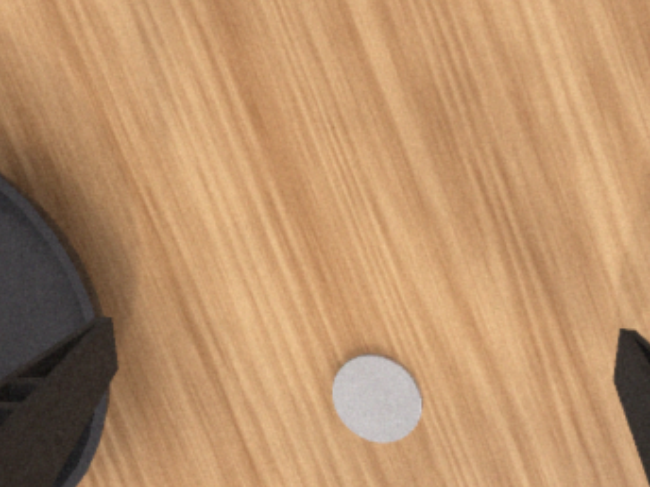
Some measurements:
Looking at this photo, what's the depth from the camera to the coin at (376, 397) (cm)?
approx. 19.9 centimetres

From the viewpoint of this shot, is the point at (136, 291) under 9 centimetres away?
no

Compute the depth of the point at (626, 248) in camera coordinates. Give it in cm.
approx. 16.7 centimetres

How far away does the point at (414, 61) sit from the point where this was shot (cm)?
approx. 17.5 centimetres

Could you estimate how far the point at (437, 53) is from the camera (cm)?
approx. 17.3 centimetres

